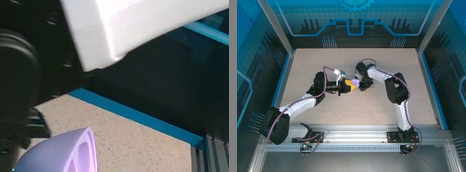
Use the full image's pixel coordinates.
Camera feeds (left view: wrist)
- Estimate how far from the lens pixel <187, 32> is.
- ~687 millimetres
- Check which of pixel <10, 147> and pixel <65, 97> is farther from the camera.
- Pixel <65, 97>
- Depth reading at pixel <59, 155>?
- ~69 millimetres
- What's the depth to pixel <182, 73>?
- ~715 millimetres
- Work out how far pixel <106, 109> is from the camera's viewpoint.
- ~717 millimetres
